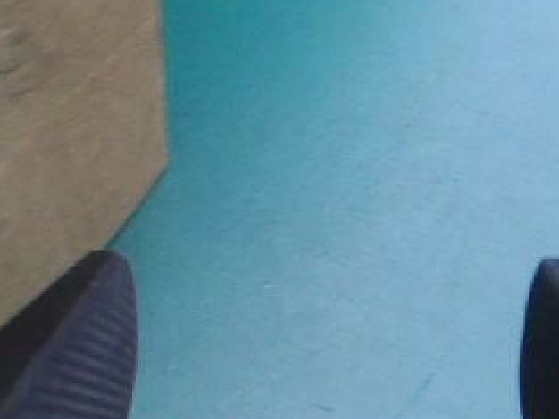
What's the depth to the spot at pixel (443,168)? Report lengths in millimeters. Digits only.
363
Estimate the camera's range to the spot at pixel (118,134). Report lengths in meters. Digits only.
0.286
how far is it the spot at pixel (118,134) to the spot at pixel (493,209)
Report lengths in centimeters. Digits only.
15.7
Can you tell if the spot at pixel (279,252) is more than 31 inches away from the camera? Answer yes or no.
No.
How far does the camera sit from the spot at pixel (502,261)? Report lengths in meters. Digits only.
0.347
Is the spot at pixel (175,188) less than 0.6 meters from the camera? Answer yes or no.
Yes.
